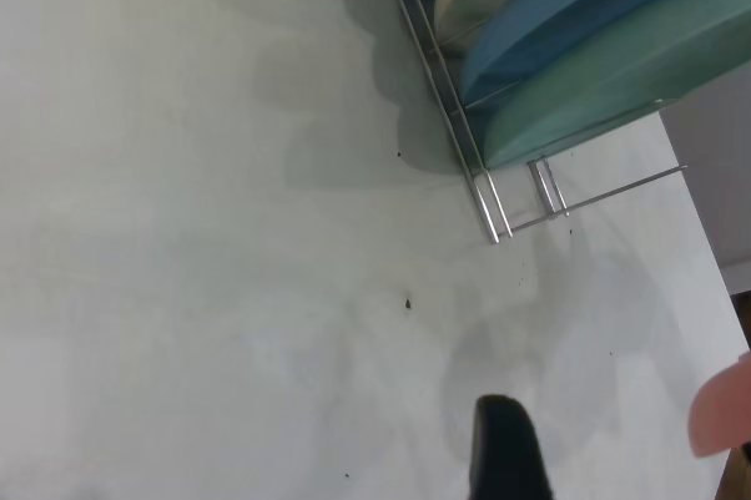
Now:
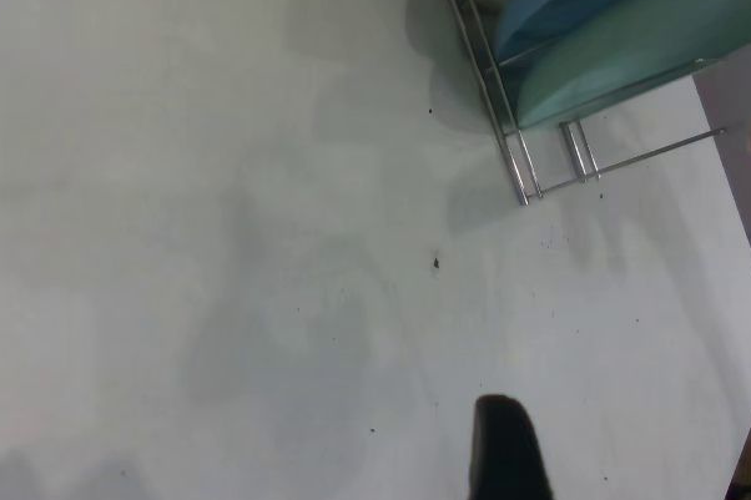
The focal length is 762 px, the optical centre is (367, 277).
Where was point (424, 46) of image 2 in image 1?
[391, 91]
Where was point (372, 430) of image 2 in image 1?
[345, 475]
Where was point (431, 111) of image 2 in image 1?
[399, 155]
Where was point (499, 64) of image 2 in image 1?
[465, 106]
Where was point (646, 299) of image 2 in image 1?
[619, 333]
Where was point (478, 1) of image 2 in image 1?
[442, 46]
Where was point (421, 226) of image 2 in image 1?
[391, 267]
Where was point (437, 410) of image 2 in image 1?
[411, 452]
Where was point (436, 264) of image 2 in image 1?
[407, 306]
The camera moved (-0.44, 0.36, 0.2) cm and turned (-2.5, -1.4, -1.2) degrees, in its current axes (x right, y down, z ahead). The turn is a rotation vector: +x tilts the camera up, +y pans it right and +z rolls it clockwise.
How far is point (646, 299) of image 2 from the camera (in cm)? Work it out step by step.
Match in image 1: (619, 333)
Lens distortion: small
With the camera's turn undone = (619, 333) rotated by (2.5, 1.4, 1.2) degrees = (638, 305)
Disparity in x = 638 - 646 = -8 px, too small to triangulate
Depth ≈ 51.3 cm
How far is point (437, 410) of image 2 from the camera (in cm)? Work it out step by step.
Match in image 1: (411, 452)
Lens distortion: small
With the camera's turn undone = (411, 452) rotated by (2.5, 1.4, 1.2) degrees = (426, 419)
Disparity in x = 426 - 437 = -11 px
Pixels from centre = 426 - 367 = 59 px
Depth = (focal length * move right - pixels from centre * move ahead) / disparity = (762 * (-0.44) - 59 * 0.2) / (-11) = (-335.28 - 11.8) / (-11) = -347.08 / (-11) = 31.6 cm
